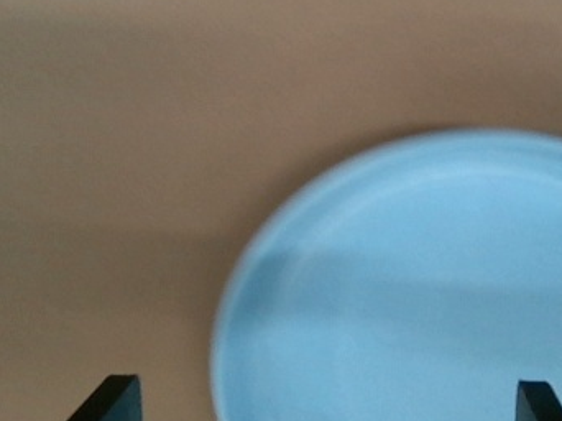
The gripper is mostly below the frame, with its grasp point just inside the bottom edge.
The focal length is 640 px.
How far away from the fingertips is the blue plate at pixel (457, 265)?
About 0.09 m from the blue plate.
